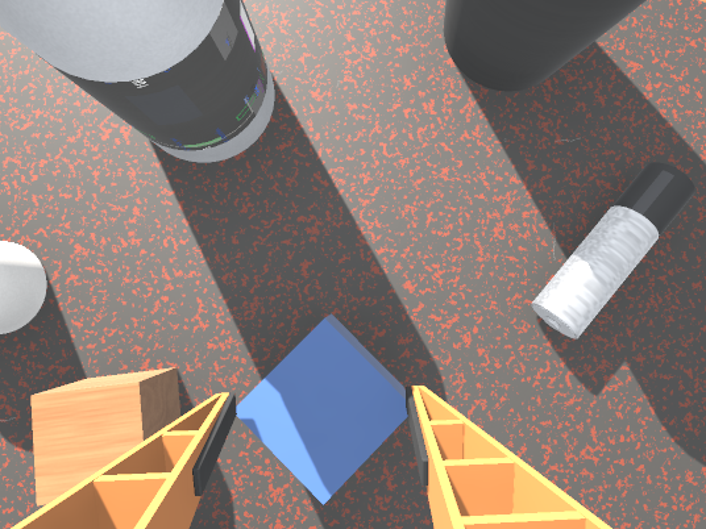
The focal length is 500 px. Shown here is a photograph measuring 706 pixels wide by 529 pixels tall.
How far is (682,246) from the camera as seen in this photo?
17.7cm

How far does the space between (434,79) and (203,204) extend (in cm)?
9.5

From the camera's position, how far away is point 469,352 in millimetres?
176

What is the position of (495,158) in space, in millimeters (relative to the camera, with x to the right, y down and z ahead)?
(52, -39, 180)

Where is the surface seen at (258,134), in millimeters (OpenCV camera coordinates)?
(-33, -46, 180)

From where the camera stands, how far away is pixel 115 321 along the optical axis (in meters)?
0.178

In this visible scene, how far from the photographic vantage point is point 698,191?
179 millimetres

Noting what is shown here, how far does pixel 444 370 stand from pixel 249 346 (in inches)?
2.68

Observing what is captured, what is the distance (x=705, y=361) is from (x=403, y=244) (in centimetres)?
11.5

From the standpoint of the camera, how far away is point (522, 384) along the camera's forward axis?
175 mm

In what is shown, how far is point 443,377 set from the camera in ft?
0.575

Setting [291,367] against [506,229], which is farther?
[506,229]

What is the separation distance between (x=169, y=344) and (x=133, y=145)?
0.072 metres

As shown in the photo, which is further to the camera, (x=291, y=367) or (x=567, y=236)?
(x=567, y=236)

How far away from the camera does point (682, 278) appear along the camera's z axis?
0.579 feet

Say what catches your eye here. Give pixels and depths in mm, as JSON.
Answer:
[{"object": "bottle", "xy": [135, 28], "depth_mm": 99}, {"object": "block", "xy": [325, 408], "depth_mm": 140}, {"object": "battery", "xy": [613, 249], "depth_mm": 160}]

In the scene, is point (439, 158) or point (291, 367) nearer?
point (291, 367)

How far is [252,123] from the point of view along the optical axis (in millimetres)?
168
